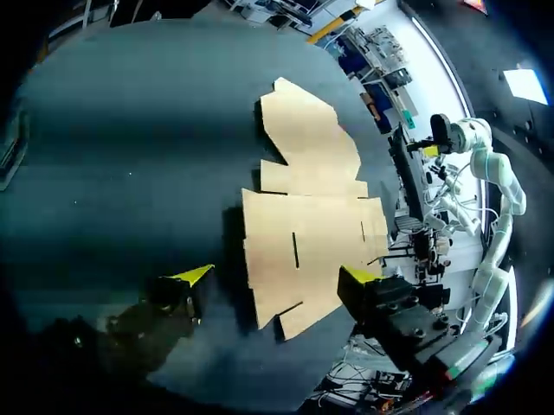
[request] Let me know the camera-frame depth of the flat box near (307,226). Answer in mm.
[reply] Approx. 236 millimeters
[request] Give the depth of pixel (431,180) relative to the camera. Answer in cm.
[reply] Approx. 301.3 centimeters
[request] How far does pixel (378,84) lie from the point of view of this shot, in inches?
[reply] Approx. 117.4 inches
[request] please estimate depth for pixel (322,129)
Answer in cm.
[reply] Approx. 31.8 centimeters
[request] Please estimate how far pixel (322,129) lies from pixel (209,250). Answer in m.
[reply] Approx. 0.285 meters
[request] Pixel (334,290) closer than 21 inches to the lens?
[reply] Yes
